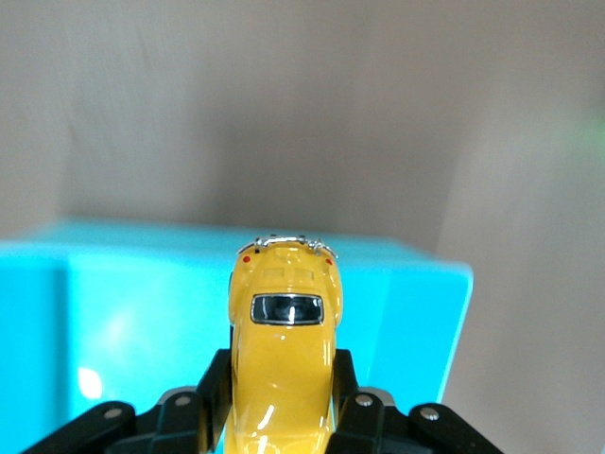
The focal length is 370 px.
Where along the depth axis is the yellow beetle car at (x=285, y=354), counting from the camera, in cm? Just the number.
13.1
Given the surface at (x=475, y=91) and the surface at (x=92, y=335), return the one farther from the camera.
surface at (x=475, y=91)
Less than 10 cm from the camera: is that where the surface at (x=203, y=278) is?
no
What is the distance between the camera and the surface at (x=319, y=108), in cm? Just the number.
31.1
Tell me the distance between the camera and the surface at (x=46, y=420). In cm, please. Just the number.
29.2
For the surface at (x=193, y=56) and the surface at (x=427, y=43), which is farther from the camera?
surface at (x=427, y=43)
how far the surface at (x=427, y=43) from the yellow beetle car at (x=285, y=354)
In cm, please. Just the number.
30.9
